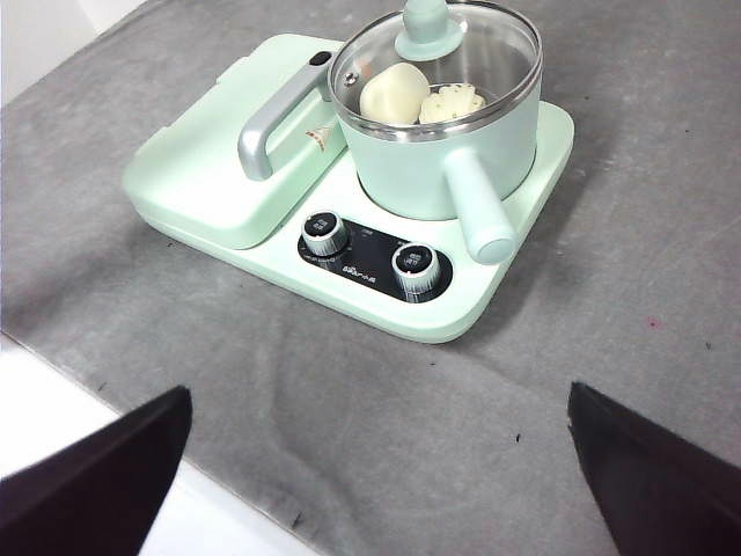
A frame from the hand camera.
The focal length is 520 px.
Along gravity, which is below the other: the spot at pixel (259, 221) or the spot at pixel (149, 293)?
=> spot at pixel (149, 293)
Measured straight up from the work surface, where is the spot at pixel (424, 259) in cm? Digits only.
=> 7.2
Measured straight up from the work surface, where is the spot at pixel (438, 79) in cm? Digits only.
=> 11.9
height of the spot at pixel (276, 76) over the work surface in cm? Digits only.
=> 8.8
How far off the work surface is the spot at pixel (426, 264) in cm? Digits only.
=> 7.2
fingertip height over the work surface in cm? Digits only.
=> 24.6
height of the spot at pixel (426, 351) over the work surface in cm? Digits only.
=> 0.0
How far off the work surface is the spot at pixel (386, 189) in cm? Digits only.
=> 7.9
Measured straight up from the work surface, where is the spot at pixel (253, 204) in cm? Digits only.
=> 8.5
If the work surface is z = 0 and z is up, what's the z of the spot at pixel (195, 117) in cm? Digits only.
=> 8.6
